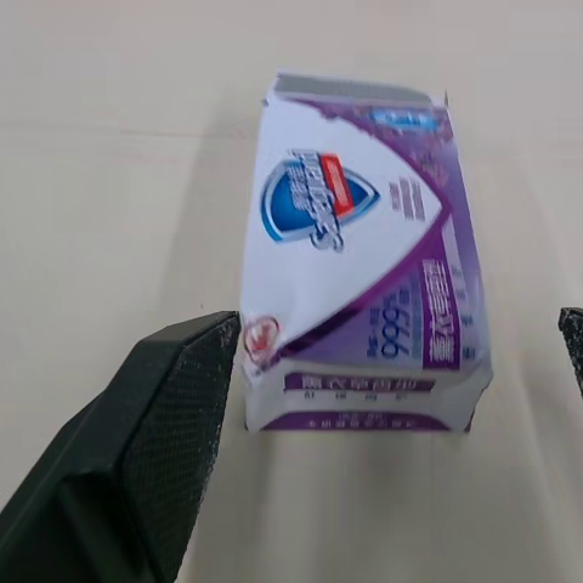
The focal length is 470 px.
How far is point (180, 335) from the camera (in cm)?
7.8
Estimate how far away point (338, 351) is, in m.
0.096
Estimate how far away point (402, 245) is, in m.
0.110
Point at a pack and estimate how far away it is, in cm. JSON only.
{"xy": [361, 315], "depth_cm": 9.9}
